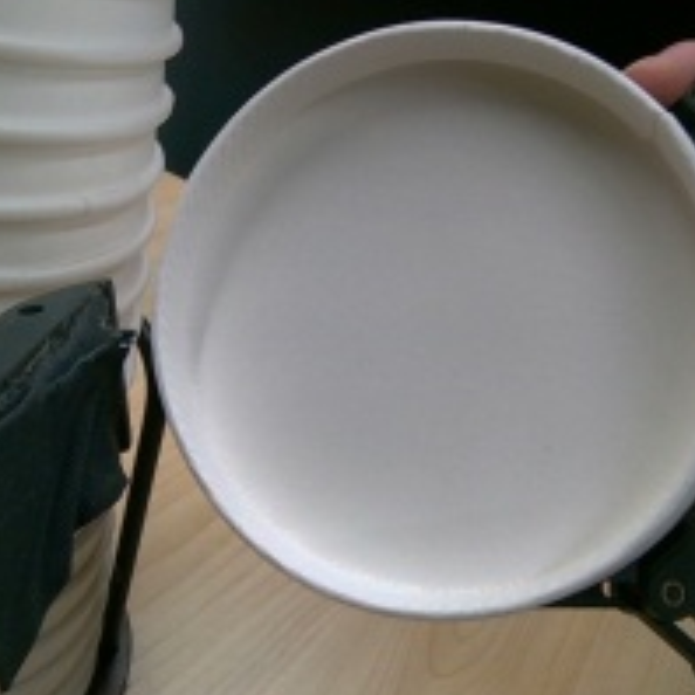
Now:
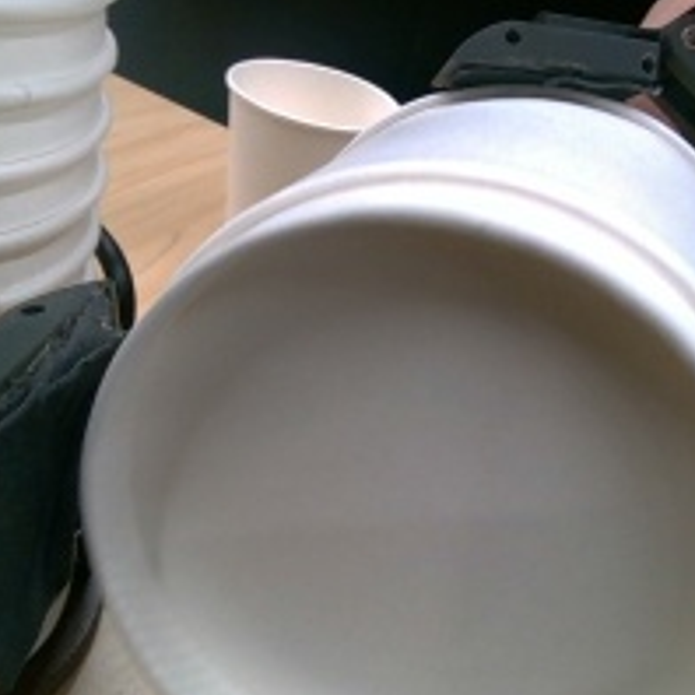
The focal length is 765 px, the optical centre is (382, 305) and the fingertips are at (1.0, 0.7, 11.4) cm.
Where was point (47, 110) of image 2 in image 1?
[102, 218]
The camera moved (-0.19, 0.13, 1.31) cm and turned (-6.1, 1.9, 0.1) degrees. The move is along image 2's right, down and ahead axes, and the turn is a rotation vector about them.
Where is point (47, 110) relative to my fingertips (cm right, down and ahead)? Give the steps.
Match in image 1: (102, 218)
Lens distortion: small, but there's too little parallax to triangulate reliably
Depth by eye ≈ 13.5 cm
Right of the camera = (x - centre x) × depth / focal length = (47 - 382) × 13.5 / 765 = -5.9 cm
Down from the camera = (y - centre y) × depth / focal length = (110 - 305) × 13.5 / 765 = -3.4 cm
Offset = (right, down, depth) - fingertips = (-5.9, -3.4, 13.5) - (1.0, 0.7, 11.4) = (-6.9, -4.1, 2.1) cm
Between the fingers? no
